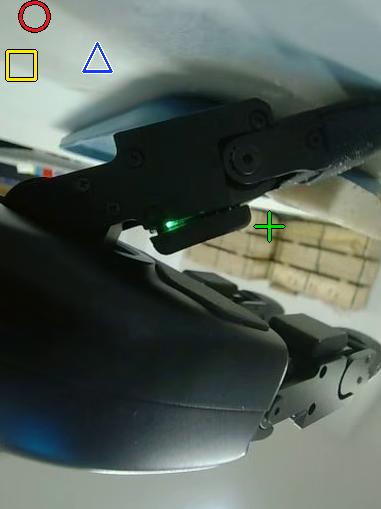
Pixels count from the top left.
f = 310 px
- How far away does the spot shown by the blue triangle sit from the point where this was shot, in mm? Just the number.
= 120
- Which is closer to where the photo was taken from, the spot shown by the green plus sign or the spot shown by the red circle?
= spot shown by the red circle
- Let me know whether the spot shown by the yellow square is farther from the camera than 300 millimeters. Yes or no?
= No
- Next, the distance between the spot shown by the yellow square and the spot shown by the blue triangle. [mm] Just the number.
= 55
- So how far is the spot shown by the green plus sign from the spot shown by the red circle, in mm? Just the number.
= 3949
